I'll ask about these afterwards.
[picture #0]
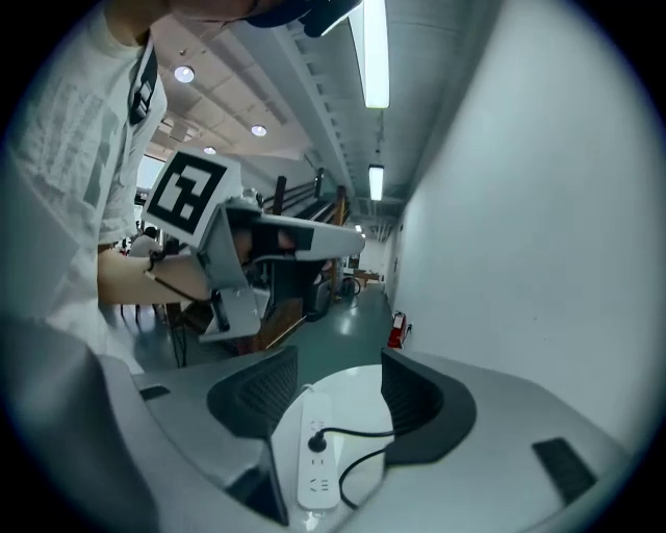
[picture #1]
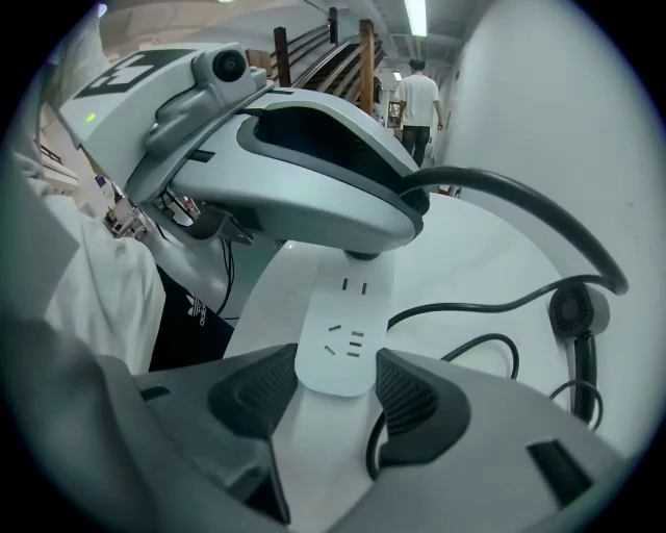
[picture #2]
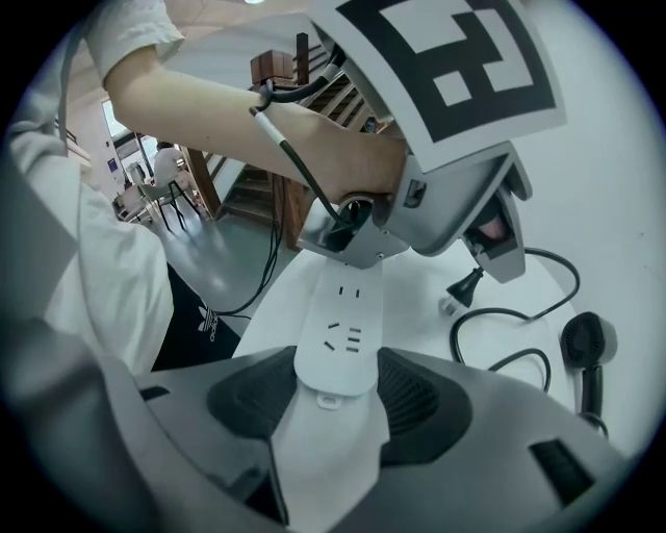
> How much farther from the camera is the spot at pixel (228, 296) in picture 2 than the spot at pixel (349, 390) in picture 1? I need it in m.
1.06 metres
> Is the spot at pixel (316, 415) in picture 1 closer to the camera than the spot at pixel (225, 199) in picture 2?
Yes
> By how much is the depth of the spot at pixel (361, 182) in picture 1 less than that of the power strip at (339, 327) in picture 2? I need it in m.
0.04 metres
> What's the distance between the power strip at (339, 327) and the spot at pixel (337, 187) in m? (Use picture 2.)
0.09 metres
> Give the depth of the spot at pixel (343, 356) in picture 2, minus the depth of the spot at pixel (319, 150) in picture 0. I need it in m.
-1.63 metres
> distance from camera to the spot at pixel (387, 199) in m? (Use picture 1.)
0.06 metres
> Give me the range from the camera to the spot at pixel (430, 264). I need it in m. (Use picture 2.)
0.19 metres
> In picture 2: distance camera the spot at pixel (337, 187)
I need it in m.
0.09 metres
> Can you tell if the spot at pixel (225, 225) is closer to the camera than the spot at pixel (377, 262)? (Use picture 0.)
Yes
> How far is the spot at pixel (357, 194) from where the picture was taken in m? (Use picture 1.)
0.06 metres
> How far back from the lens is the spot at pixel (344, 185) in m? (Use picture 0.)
2.69 metres
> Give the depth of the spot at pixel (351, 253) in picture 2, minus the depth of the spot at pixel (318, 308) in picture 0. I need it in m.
-2.23 metres
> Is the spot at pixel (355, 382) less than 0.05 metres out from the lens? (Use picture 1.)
No
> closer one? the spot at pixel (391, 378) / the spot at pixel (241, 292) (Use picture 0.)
The spot at pixel (391, 378)
